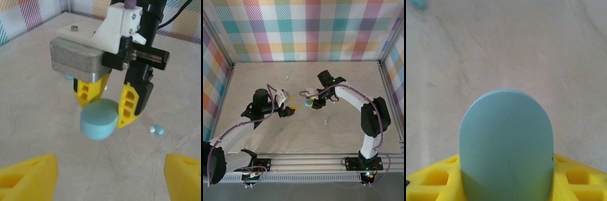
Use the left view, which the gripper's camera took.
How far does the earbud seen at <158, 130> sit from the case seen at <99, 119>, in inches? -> 7.1 inches
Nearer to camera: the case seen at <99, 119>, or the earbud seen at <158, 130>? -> the case
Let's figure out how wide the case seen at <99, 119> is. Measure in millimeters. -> 42 millimeters
